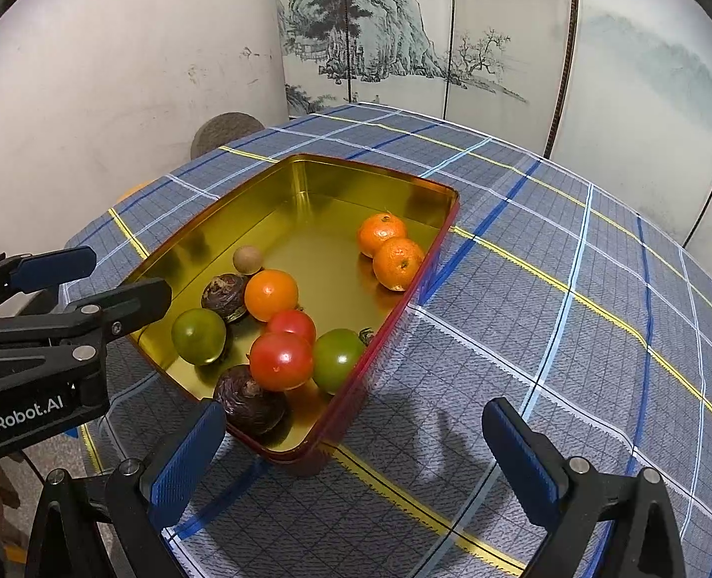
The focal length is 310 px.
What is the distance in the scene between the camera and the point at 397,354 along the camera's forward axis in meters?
0.192

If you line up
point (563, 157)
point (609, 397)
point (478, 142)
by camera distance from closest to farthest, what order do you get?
point (609, 397) → point (478, 142) → point (563, 157)

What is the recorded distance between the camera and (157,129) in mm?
1135

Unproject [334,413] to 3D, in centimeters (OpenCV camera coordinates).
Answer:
(-0.9, 5.1, 11.9)

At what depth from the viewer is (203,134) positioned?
4.236 feet

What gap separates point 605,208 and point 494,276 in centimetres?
31.4

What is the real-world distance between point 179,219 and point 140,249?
0.190ft

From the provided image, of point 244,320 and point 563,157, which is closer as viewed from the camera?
point 244,320

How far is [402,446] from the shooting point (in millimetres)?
151

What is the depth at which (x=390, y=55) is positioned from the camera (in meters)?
0.987

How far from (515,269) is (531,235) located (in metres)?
0.067

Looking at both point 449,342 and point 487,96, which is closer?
point 449,342

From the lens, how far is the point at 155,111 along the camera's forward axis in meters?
1.071

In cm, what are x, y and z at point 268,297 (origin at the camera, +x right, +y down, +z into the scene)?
(-5.5, 0.5, 18.7)

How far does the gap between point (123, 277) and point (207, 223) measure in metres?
0.125

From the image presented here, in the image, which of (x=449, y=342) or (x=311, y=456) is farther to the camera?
(x=449, y=342)

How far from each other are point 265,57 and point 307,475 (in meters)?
1.914

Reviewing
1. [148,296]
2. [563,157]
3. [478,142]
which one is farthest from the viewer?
[563,157]

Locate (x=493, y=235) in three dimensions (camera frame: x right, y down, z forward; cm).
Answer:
(13.5, -5.4, 27.8)

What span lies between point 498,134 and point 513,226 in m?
0.757

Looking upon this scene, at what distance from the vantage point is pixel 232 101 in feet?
4.454

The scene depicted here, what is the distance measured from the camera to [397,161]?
0.392 m

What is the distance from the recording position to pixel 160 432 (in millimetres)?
148
